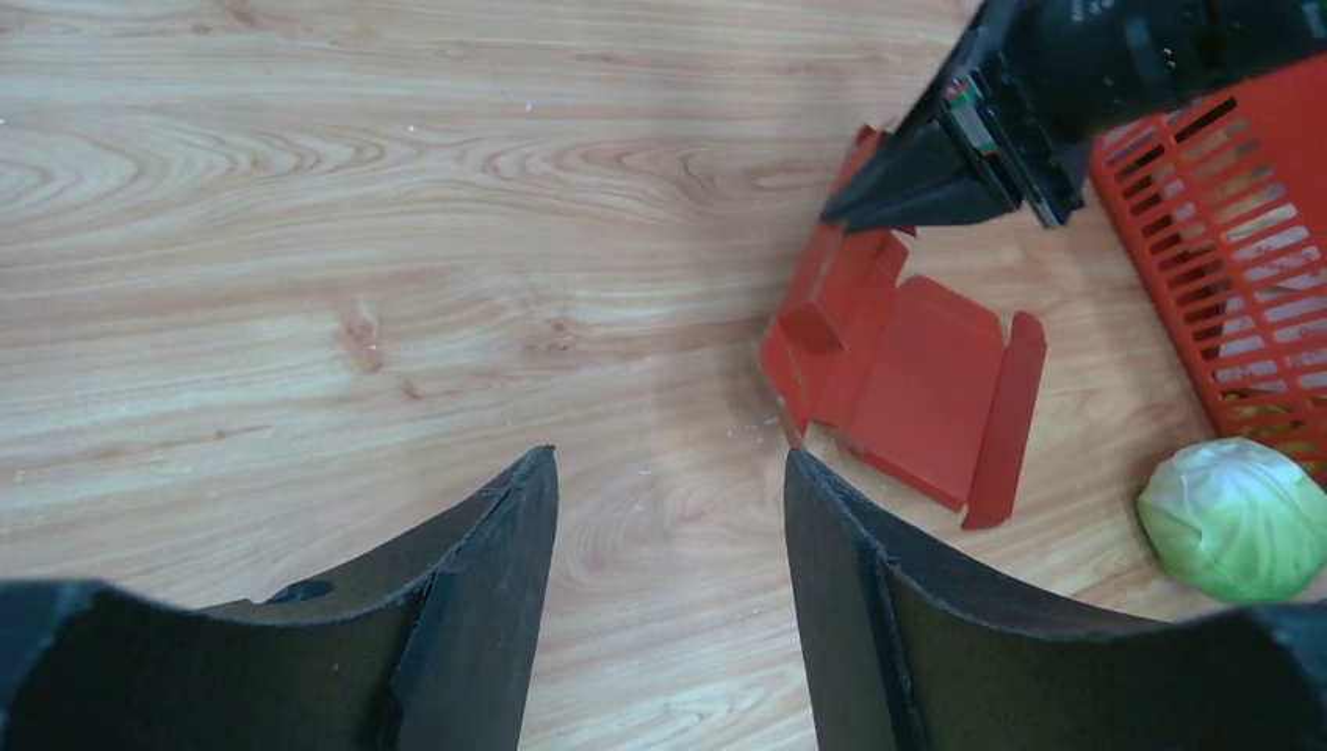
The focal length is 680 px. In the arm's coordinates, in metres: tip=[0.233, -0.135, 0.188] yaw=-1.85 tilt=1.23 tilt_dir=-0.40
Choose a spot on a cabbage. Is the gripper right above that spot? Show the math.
Cabbage: at (1232, 501)
Where the gripper would land: (539, 537)
Offset right in the picture ≈ 0.389 m
Offset up in the picture ≈ 0.029 m
Picture right, in the arm's axes = (cos(yaw), sin(yaw)) = (cos(-1.85), sin(-1.85)) = (-0.276, -0.961)
Picture up, in the arm's axes = (-sin(yaw), cos(yaw)) = (0.961, -0.276)
Move = offset right × picture right + offset up × picture up = 0.389 × (-0.276, -0.961) + 0.029 × (0.961, -0.276) = (-0.079, -0.382) m
Target = tip + move = (0.233, -0.135) + (-0.079, -0.382) = (0.154, -0.517) m
Length of the move = √((-0.079)² + (-0.382)²) = 0.390 m
Lined up (within 0.02 m)? 0.390 ≥ 0.02, so no
